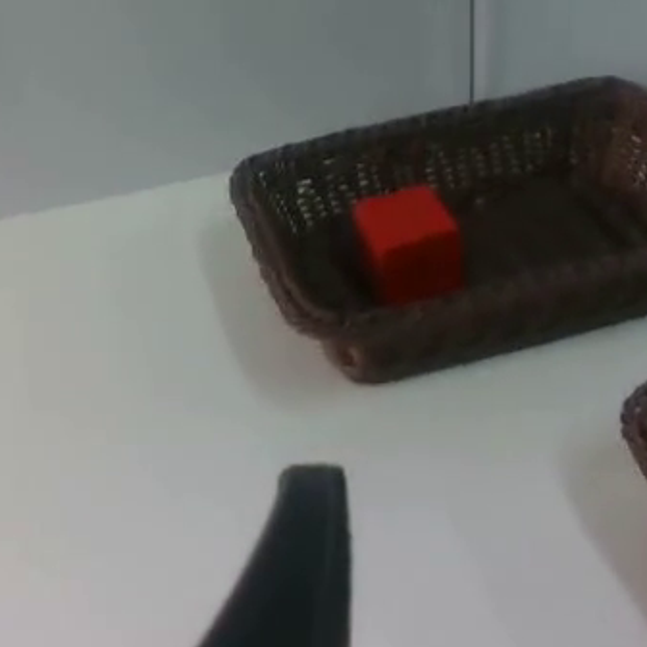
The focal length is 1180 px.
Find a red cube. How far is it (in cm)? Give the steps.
Position in the image: (411, 232)
Opposite edges: (366, 257), (459, 231)
Apparent span = sqrt((459 - 366)**2 + (257 - 231)**2) = 97 px
Actual span ~ 5.6 cm
Depth = focal length * actual span / apparent span = 1180 * 5.6 / 97 = 68.1 cm
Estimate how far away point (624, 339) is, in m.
0.70
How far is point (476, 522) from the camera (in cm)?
59.7
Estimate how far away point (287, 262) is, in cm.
67.8
